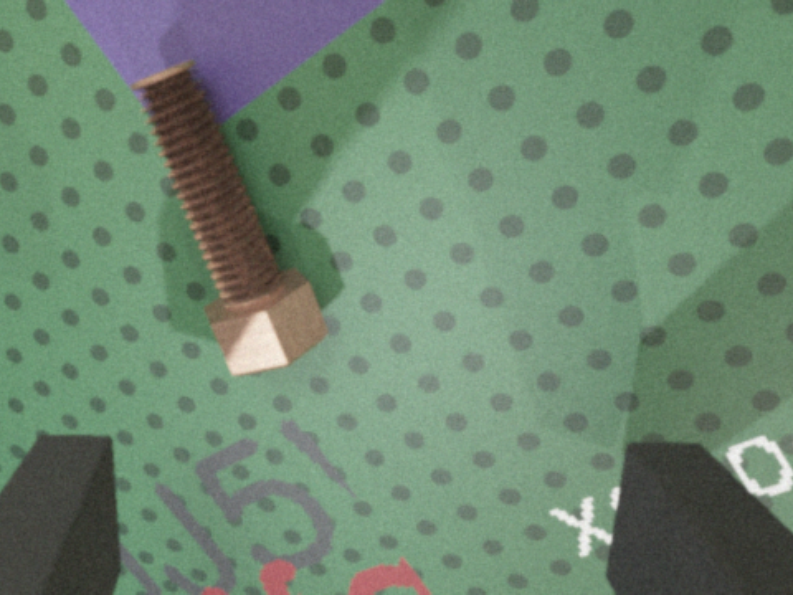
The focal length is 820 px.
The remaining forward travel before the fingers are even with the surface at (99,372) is 0.04 meters.
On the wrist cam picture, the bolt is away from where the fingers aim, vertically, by 0.03 meters up.
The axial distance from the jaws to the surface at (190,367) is 0.03 meters.
